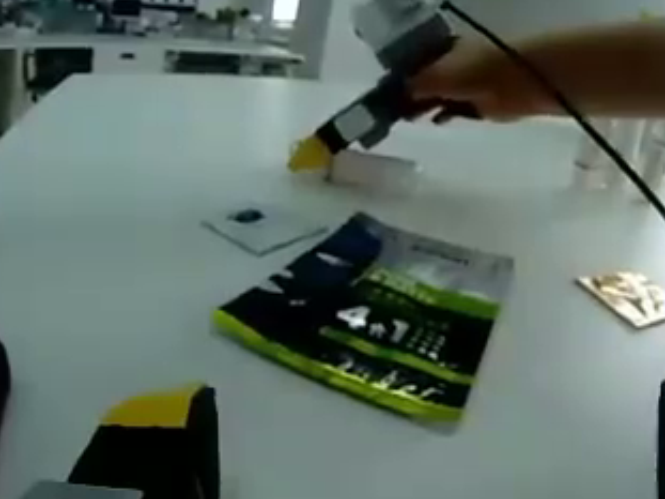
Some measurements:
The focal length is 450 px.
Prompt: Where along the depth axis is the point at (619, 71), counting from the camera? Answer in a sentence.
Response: I'd say 21.8 cm.

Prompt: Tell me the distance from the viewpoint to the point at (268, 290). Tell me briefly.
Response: Around 22.9 cm.

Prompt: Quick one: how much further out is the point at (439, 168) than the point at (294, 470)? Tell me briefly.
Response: Close to 35.9 cm.

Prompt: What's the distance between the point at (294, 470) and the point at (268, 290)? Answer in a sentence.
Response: That's roughly 10.7 cm.

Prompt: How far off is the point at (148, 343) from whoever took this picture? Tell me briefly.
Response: Depth: 18.2 cm.

